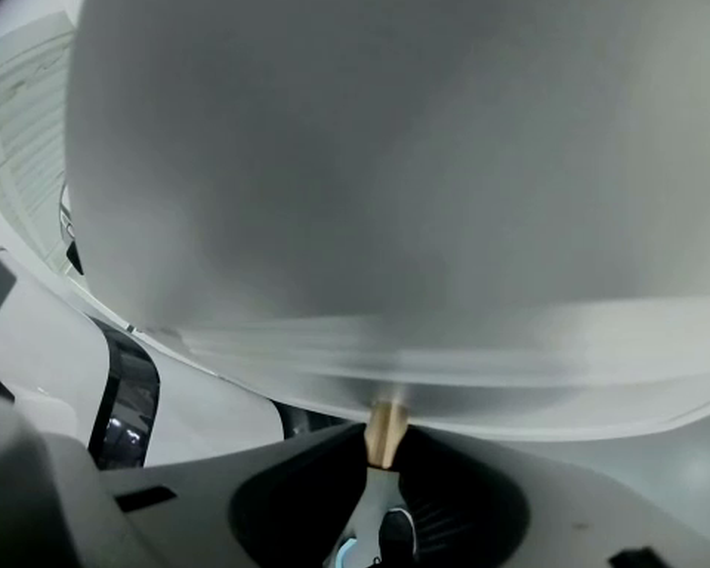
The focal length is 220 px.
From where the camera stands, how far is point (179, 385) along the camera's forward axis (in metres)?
0.373

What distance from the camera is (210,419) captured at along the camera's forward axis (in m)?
0.386

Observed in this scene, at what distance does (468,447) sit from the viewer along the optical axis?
0.200 feet

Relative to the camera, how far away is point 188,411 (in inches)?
13.79

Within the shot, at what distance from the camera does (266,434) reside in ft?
1.587

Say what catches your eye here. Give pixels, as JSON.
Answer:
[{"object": "small tan knob", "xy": [386, 429]}]

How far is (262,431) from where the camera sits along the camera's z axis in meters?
0.481

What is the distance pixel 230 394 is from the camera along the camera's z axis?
0.490m
